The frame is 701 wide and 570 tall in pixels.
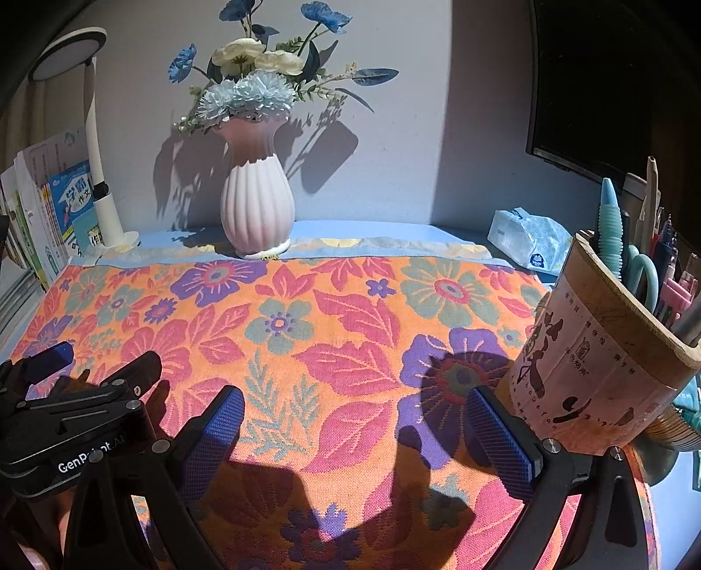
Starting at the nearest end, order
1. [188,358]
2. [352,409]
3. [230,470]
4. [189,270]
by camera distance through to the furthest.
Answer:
1. [230,470]
2. [352,409]
3. [188,358]
4. [189,270]

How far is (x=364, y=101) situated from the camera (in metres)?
0.294

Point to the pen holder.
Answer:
(600, 364)

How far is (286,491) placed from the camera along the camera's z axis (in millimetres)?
117

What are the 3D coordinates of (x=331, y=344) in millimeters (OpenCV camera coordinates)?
(-17, 25, 202)

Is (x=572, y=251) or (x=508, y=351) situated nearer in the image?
(x=572, y=251)

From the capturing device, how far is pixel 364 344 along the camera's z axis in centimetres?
20.3

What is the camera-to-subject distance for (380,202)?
1.314 ft

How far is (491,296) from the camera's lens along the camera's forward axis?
250 millimetres

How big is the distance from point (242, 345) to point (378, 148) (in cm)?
32.7

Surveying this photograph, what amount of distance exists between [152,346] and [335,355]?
166 mm

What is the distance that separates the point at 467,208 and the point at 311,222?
256mm

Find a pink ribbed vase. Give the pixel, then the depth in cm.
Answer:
(256,206), 26.2 cm

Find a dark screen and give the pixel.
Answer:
[614, 88]

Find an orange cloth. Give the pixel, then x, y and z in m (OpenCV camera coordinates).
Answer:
[333, 333], at (-0.016, 0.018, 0.211)

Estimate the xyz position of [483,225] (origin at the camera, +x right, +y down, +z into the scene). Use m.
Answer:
(0.222, -0.147, 0.412)

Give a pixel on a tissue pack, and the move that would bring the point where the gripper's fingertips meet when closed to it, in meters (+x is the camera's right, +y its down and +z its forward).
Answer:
[530,241], offset (0.217, -0.122, 0.147)

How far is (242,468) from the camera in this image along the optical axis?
124mm

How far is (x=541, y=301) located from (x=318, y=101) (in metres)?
0.388

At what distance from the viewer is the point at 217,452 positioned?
7.2 cm

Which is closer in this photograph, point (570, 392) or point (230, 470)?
point (570, 392)

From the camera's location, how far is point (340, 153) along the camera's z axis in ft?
1.154
